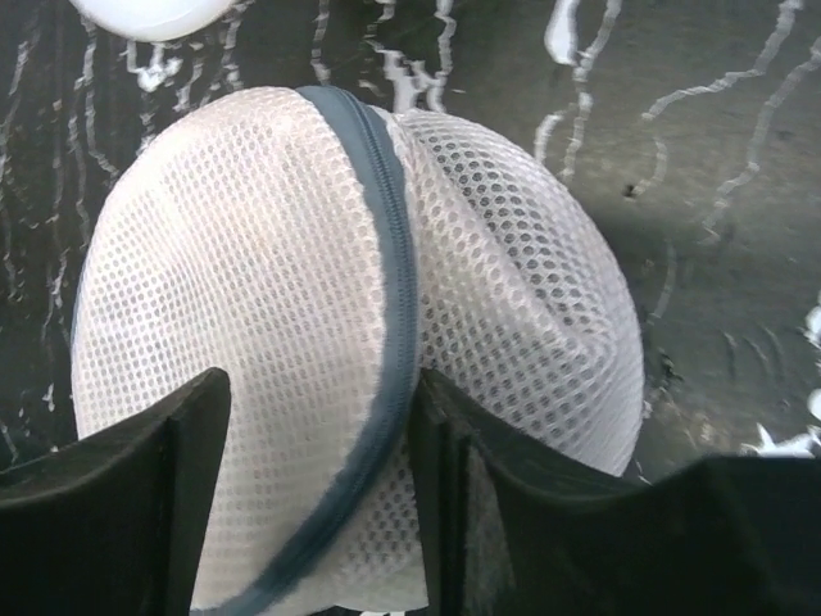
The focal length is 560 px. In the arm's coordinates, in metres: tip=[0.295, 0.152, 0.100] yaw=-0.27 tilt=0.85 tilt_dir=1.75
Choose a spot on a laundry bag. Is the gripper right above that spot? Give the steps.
Laundry bag: at (340, 247)
Going straight down, the gripper lands at: (316, 377)
Gap right in the picture ≈ 0.008 m
Gap up in the picture ≈ 0.034 m
Picture right, in the arm's axes = (cos(yaw), sin(yaw)) = (cos(-0.27), sin(-0.27)) = (0.964, -0.267)
Picture up, in the arm's axes = (-sin(yaw), cos(yaw)) = (0.267, 0.964)
Move = gap right × picture right + gap up × picture up = 0.008 × (0.964, -0.267) + 0.034 × (0.267, 0.964) = (0.017, 0.031) m
Target = tip + move = (0.295, 0.152) + (0.017, 0.031) = (0.312, 0.183) m
Length of the move = √(0.017² + 0.031²) = 0.035 m
Lined up (within 0.02 m)? 0.035 ≥ 0.02, so no
